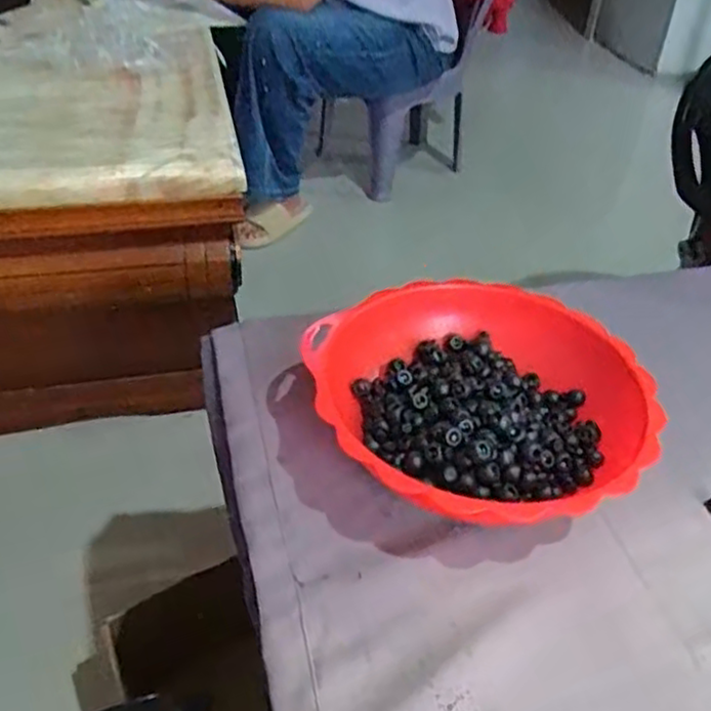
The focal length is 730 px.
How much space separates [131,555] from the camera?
1130mm

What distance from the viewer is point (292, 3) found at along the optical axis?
176.8cm

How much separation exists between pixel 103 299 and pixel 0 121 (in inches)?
12.45

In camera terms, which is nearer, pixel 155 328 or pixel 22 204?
pixel 22 204

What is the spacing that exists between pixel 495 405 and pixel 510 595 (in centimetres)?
13.4

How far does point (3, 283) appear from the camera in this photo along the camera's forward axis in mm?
1122

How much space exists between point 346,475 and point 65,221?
729mm

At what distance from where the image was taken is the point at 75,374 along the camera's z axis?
1.278 meters

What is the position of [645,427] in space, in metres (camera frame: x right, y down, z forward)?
(0.200, 0.049, 0.498)

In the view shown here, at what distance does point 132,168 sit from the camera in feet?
3.351

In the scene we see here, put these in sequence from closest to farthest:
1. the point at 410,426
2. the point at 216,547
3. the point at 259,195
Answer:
the point at 410,426 < the point at 216,547 < the point at 259,195

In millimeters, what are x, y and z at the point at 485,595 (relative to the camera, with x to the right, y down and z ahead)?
(83, 153, 471)

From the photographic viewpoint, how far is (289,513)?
514mm

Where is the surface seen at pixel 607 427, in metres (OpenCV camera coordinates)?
(0.190, 0.054, 0.548)

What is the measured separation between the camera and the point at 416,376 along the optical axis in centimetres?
57.6

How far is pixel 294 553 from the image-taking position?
48.5cm

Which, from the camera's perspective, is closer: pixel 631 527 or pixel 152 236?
pixel 631 527

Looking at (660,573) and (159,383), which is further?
(159,383)

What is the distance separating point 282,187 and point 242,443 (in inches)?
57.12

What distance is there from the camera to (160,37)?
62.12 inches

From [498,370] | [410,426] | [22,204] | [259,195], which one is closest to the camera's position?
[410,426]

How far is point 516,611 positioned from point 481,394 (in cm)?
15.6

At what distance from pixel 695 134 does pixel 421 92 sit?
3.370 feet
